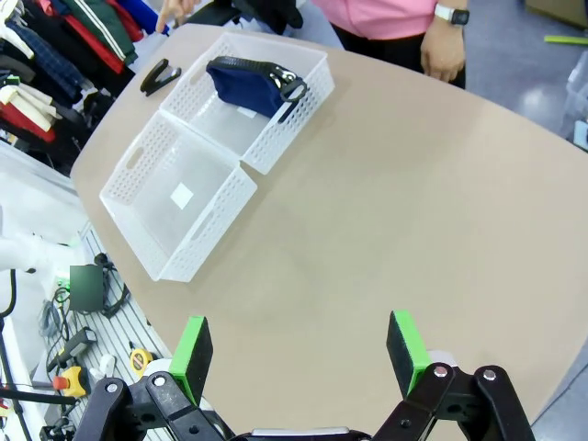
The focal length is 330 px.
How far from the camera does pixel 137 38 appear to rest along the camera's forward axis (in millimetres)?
1606

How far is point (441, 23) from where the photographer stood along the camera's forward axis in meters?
0.464

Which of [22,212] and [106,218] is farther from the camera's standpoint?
[22,212]

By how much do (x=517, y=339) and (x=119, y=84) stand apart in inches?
82.67

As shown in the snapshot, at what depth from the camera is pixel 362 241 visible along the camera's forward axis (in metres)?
0.423

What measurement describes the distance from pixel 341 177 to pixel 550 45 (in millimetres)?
1785

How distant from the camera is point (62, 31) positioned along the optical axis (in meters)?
1.210

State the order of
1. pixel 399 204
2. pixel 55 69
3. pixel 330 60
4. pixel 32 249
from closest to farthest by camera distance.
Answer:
1. pixel 399 204
2. pixel 330 60
3. pixel 32 249
4. pixel 55 69

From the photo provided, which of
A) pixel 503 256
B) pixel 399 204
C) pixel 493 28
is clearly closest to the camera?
pixel 503 256

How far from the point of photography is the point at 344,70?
20.92 inches

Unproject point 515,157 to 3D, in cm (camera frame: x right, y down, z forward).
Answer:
(29.1, -9.1, 36.5)

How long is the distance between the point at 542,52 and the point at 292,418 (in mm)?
1964

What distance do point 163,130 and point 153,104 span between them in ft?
0.667

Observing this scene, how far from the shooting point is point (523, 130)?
1.213 feet

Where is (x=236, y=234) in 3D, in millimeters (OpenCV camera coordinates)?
(-90, 12, 512)

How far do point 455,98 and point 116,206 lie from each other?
63.2 cm

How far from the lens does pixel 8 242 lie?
0.695 m

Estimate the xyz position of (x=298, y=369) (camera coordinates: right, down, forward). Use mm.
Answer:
(5, 183, 401)

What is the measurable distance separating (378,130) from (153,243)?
0.425 meters

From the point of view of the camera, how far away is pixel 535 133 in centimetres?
36.0

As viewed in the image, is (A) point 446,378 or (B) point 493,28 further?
(B) point 493,28

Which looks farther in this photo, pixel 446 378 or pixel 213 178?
pixel 213 178

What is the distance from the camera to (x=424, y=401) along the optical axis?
8.0 cm
